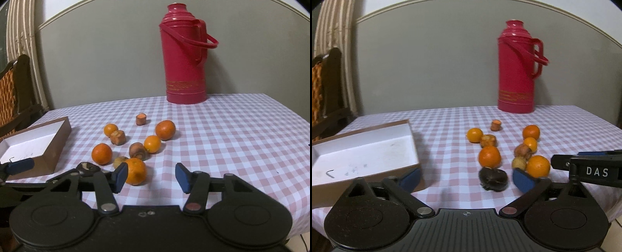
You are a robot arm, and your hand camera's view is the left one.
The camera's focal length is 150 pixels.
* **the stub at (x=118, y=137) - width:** 3 centimeters.
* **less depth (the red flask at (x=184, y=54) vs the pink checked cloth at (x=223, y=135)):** The pink checked cloth.
